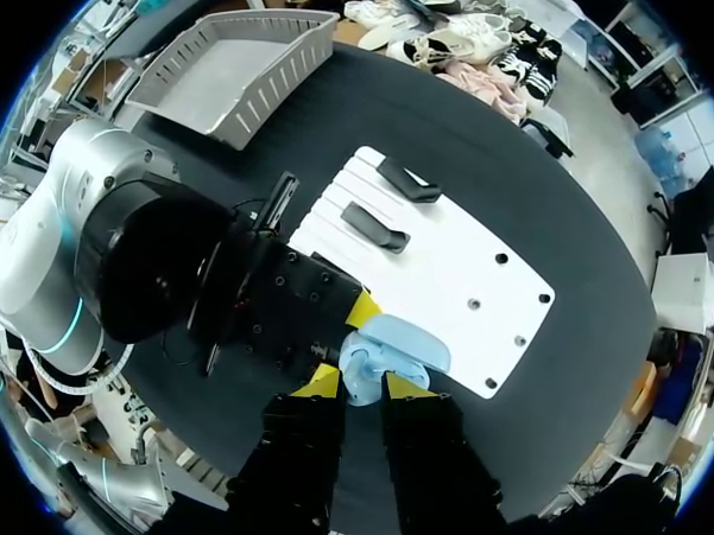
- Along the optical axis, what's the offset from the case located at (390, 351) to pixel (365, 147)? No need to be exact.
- 6 in
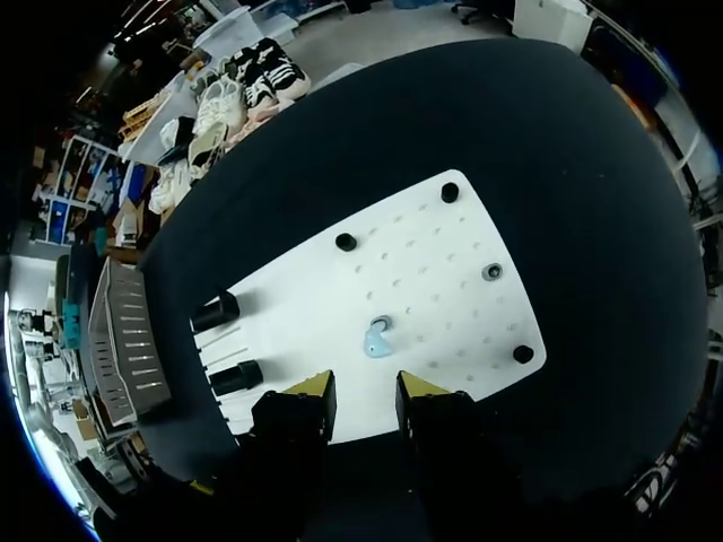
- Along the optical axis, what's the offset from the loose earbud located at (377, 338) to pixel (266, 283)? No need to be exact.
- 2 in
